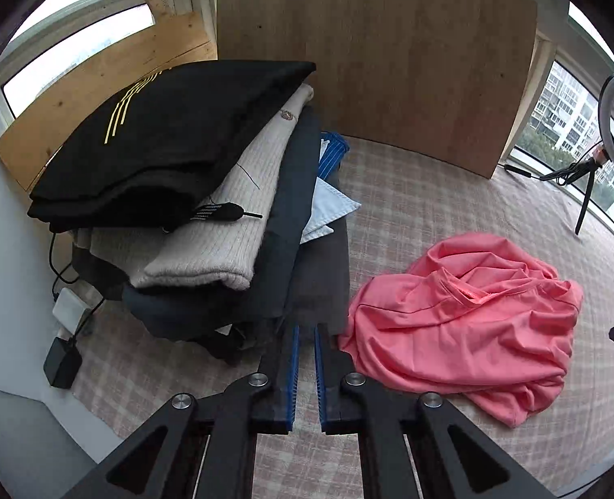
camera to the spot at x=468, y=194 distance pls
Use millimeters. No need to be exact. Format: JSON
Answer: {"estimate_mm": 311}
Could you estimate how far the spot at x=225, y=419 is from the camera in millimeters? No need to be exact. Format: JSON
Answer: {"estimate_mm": 50}
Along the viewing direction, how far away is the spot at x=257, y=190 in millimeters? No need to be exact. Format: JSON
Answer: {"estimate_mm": 140}
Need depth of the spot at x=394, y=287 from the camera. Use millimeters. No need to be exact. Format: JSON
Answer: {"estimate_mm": 224}
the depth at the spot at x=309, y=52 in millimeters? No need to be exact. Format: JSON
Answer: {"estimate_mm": 302}
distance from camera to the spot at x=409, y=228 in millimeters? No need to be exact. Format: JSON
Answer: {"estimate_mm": 276}
